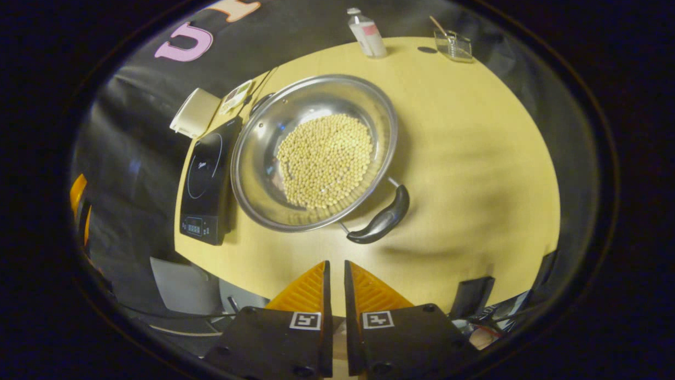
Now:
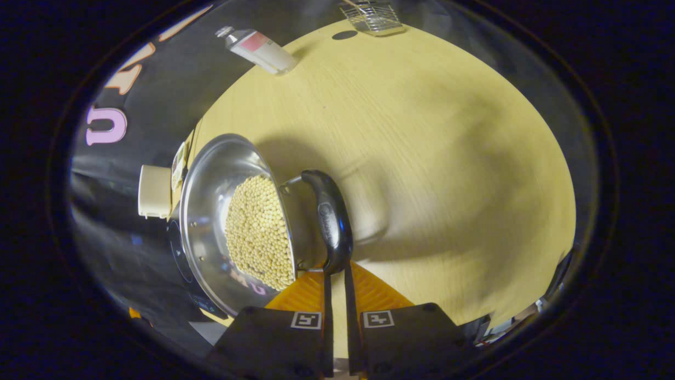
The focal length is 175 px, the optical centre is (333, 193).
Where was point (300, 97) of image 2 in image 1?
[387, 78]
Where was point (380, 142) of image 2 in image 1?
[436, 119]
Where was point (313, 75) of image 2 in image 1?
[399, 68]
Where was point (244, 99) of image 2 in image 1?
[334, 65]
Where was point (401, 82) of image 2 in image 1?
[457, 94]
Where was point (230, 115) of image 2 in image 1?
[315, 72]
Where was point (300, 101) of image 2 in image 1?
[387, 81]
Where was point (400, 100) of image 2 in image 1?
[453, 102]
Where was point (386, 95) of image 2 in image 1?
[446, 97]
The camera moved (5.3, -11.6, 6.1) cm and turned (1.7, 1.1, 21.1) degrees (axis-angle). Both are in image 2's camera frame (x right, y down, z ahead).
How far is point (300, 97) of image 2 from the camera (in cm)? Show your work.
In image 1: (387, 78)
Lens distortion: too large to triangulate
Estimated depth ≈ 22.2 cm
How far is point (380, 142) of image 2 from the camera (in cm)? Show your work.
In image 1: (436, 119)
Lens distortion: too large to triangulate
Estimated depth ≈ 16.6 cm
